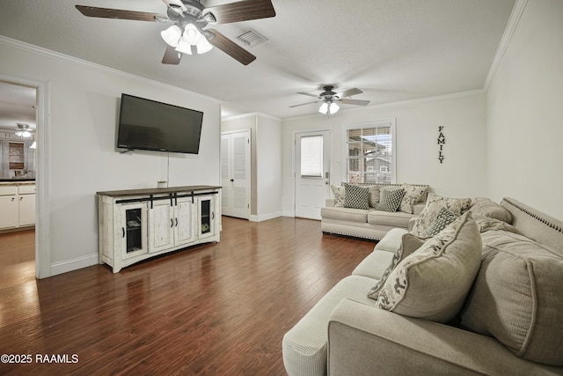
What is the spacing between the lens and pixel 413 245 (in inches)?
49.6

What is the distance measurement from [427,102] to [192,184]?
4.53m

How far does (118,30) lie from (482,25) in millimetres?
3414

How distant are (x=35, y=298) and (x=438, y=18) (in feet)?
14.5

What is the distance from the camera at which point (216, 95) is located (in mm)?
4531

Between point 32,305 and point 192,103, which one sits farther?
point 192,103

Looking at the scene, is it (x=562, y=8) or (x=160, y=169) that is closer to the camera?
(x=562, y=8)

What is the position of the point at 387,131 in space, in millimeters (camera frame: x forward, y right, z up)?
(5203, 2151, 1143)

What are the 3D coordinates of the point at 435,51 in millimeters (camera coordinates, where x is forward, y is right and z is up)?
(2895, 1733, 1540)

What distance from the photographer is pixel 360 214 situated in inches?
171

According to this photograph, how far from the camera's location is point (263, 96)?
4.59 meters

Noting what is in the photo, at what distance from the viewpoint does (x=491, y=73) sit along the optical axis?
345 centimetres

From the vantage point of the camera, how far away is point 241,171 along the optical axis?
245 inches

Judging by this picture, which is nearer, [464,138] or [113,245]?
[113,245]

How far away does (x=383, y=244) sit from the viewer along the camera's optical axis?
2.45 metres

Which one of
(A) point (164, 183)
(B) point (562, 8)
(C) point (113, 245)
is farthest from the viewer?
(A) point (164, 183)

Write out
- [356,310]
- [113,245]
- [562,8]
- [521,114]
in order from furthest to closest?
1. [113,245]
2. [521,114]
3. [562,8]
4. [356,310]

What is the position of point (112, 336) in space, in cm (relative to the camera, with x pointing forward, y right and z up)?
(182, -120, -105)

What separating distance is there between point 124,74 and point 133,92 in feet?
0.77

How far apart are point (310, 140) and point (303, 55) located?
3.26 m

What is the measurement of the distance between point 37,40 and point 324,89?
3519 mm

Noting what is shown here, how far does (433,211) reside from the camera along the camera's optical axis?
8.23 ft

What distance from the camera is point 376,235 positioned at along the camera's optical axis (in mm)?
4207
